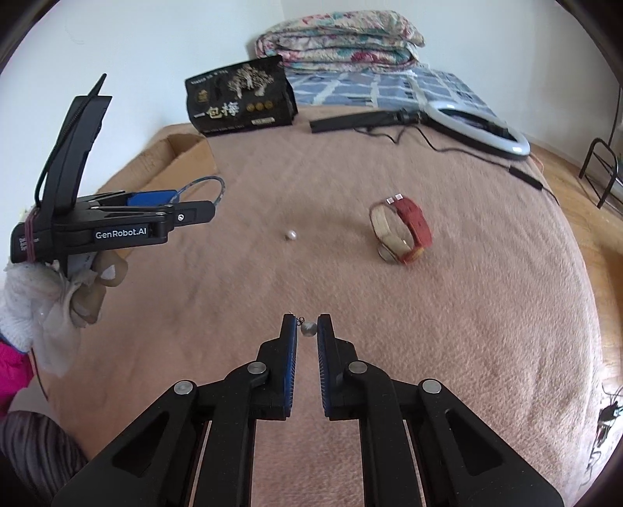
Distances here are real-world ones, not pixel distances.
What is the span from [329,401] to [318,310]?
120 mm

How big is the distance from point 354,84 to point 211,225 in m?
0.72

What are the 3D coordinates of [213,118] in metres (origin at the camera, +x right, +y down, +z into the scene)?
(-0.199, -0.301, 0.423)

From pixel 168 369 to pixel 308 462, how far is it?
0.14m

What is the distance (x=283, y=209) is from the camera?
26.6 centimetres

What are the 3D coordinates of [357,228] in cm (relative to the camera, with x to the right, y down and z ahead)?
(5.1, -3.0, 23.3)

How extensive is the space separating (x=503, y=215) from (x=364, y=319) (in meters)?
0.22

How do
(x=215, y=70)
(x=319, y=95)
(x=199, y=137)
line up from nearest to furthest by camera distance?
(x=199, y=137)
(x=215, y=70)
(x=319, y=95)

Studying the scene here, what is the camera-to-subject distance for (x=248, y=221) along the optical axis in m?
0.26

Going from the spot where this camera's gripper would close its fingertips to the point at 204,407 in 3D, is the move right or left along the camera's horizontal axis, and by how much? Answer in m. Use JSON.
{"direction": "left", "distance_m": 0.035}

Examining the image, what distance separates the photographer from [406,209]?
16.9 centimetres

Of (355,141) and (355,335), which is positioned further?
(355,141)

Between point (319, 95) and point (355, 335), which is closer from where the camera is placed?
point (355, 335)

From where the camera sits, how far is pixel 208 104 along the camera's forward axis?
0.40 meters

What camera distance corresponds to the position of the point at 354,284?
0.645ft

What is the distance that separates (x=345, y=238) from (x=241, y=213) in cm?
12.8

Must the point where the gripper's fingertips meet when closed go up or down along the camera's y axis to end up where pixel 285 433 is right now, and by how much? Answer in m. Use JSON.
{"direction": "down", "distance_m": 0.084}

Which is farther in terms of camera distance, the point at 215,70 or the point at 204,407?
the point at 215,70

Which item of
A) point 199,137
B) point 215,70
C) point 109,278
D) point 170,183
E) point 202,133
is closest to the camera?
point 109,278

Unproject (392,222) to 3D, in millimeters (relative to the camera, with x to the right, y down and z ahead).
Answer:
(88, -37, 231)

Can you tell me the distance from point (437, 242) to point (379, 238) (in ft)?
0.20

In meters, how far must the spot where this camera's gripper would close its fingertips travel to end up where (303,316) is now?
0.06

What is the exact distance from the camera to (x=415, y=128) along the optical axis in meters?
0.36

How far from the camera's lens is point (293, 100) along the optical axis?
16.45 inches

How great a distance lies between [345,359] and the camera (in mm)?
86

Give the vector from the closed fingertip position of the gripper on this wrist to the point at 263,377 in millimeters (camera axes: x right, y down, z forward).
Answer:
(-16, 4, -55)

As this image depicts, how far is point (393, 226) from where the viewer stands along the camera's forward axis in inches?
8.98
